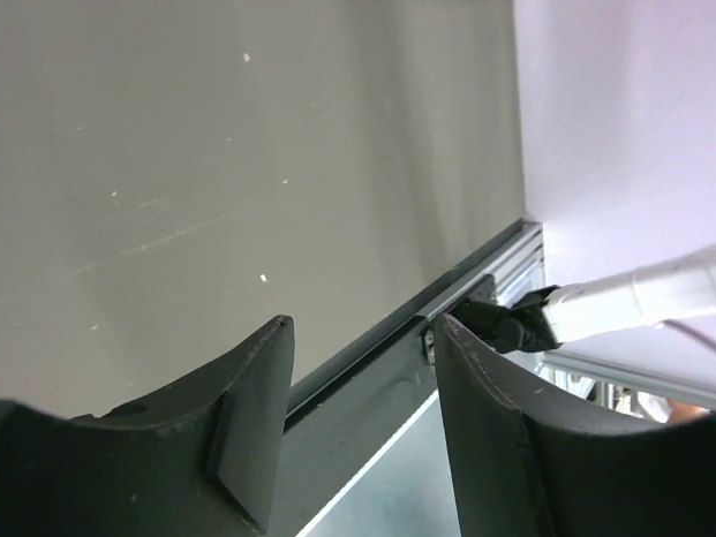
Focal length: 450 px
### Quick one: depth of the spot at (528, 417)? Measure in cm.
6.9cm.

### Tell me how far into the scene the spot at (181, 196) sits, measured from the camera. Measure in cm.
34.3cm.

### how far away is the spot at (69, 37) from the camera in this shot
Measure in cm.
27.7cm.

